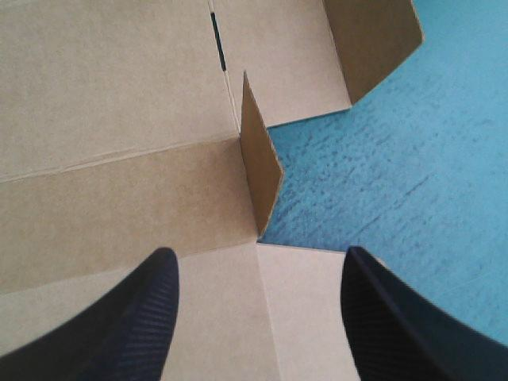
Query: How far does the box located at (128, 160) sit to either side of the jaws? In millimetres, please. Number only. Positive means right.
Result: -112
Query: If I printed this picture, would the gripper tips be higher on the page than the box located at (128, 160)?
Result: no
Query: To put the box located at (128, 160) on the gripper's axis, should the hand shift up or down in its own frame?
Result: down
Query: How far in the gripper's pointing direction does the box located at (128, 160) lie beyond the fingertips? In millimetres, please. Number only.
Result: 224
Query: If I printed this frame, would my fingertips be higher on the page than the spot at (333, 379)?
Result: yes
